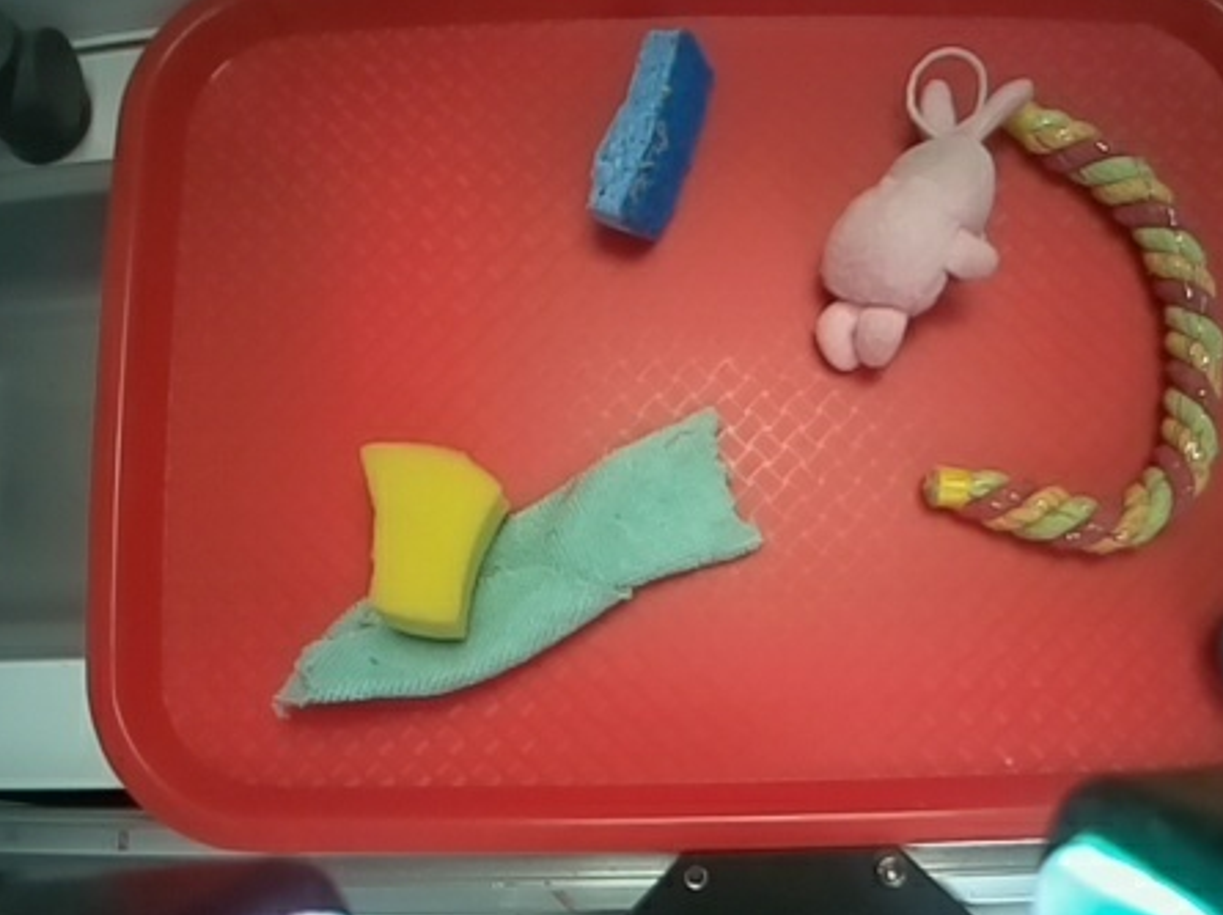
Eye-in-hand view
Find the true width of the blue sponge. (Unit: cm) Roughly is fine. Just about 3 cm.
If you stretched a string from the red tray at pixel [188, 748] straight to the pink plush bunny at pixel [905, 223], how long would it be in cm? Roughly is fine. 27 cm
